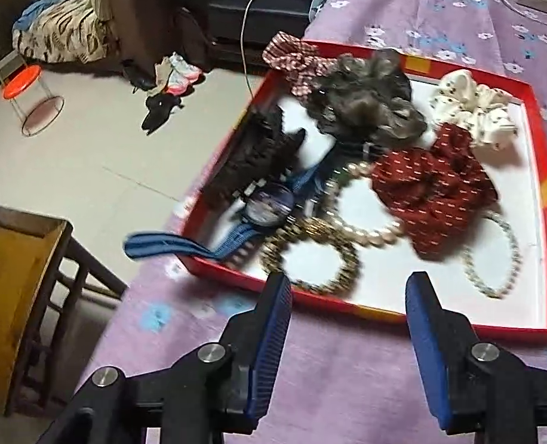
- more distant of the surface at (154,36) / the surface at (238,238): The surface at (154,36).
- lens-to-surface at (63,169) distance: 1.54 meters.
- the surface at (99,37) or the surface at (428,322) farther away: The surface at (99,37).
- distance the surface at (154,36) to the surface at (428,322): 1.86 meters.
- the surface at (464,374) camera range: 0.07 meters.
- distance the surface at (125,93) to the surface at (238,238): 1.82 meters.
